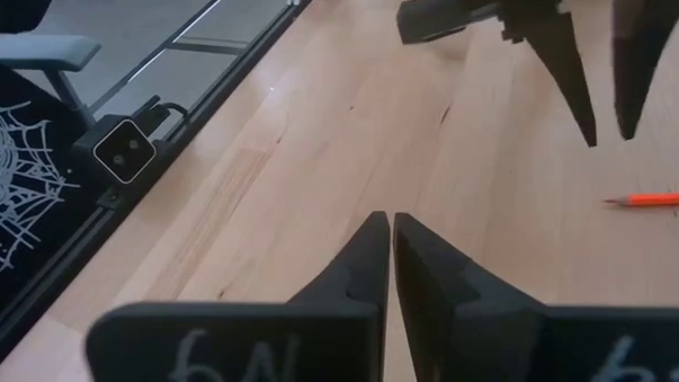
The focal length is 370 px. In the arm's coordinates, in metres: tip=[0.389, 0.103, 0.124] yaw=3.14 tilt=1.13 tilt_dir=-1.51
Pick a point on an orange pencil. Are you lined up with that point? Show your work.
Orange pencil: pixel (646, 200)
Where the gripper would land if lowered straight down: (406, 373)
Error right in the image ≈ 0.172 m
Error up in the image ≈ 0.097 m
Image right, in the arm's axes = (cos(yaw), sin(yaw)) = (cos(3.14), sin(3.14)) = (-1.000, 0.002)
Image up, in the arm's axes = (-sin(yaw), cos(yaw)) = (-0.002, -1.000)
Move = error right · image right + error up · image up = 0.172 · (-1.000, 0.002) + 0.097 · (-0.002, -1.000) = (-0.172, -0.097) m
New position = tip + move = (0.389, 0.103) + (-0.172, -0.097) = (0.217, 0.006) m
Distance to move = √((-0.172)² + (-0.097)²) = 0.197 m
Lined up (within 0.02 m)? 0.197 ≥ 0.02, so no
